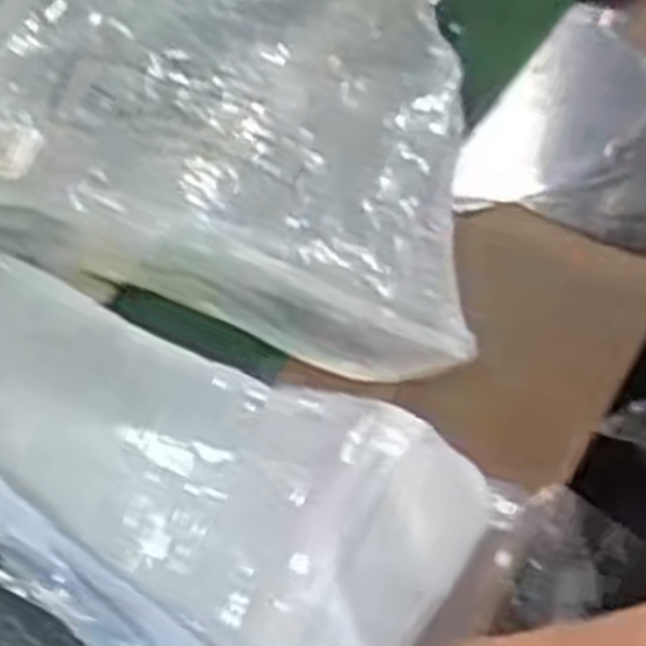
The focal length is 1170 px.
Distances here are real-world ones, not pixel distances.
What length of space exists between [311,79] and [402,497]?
0.296 m

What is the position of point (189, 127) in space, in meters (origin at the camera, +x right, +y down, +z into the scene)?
(-0.062, -0.089, 0.540)

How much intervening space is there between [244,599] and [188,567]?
0.076ft

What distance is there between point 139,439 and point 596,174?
0.371 meters

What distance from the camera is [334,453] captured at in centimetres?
41.0

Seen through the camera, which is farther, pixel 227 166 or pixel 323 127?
pixel 323 127

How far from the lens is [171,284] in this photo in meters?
0.524

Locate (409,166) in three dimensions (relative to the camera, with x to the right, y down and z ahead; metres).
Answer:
(0.040, -0.074, 0.576)

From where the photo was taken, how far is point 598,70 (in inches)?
29.71

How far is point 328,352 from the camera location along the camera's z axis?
530 millimetres

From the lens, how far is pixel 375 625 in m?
0.382

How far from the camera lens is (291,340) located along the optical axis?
52.9cm

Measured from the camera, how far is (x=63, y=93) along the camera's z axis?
0.536 m

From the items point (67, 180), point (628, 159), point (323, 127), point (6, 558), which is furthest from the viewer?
point (628, 159)

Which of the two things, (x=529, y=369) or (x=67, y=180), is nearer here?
(x=67, y=180)

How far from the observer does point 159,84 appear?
1.836ft

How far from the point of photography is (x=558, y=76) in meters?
0.739

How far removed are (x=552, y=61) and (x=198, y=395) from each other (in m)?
0.418

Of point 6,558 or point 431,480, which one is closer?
point 6,558

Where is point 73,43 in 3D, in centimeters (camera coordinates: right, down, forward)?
(-12.2, -13.6, 57.3)

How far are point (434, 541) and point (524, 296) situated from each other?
260 mm

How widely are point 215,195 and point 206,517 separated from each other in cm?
15.8

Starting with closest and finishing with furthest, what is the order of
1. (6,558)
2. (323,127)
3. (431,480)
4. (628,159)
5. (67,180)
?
1. (6,558)
2. (431,480)
3. (67,180)
4. (323,127)
5. (628,159)
